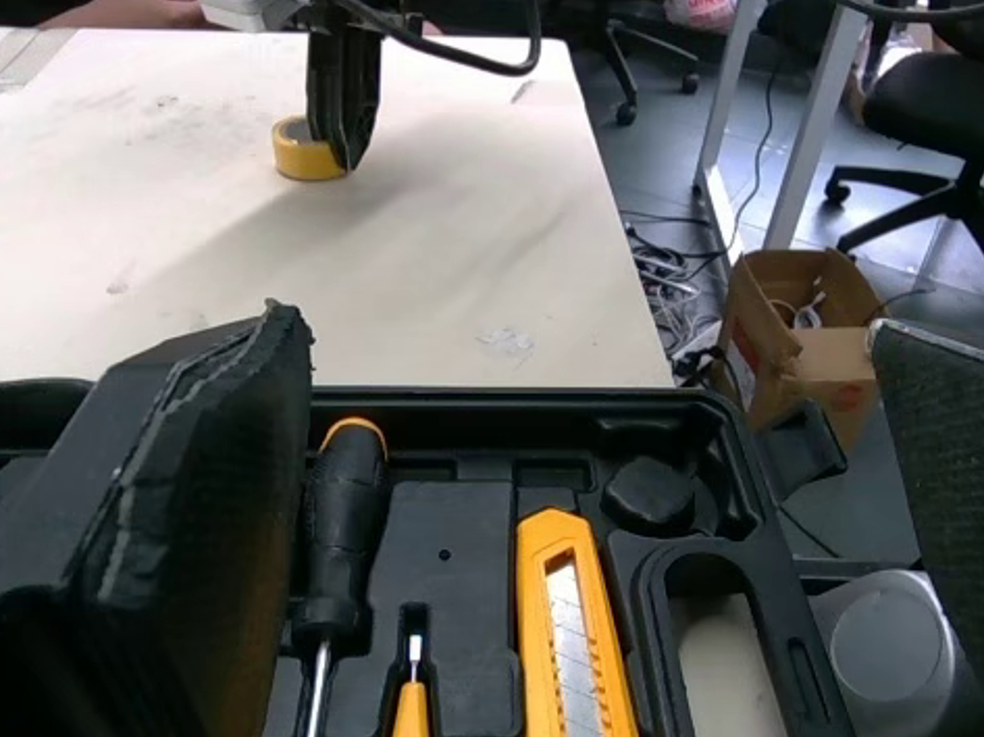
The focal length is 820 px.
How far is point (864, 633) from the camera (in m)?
0.393
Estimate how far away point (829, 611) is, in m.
0.418
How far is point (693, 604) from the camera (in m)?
0.243
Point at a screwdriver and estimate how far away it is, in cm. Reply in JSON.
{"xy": [346, 494], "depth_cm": 24.8}
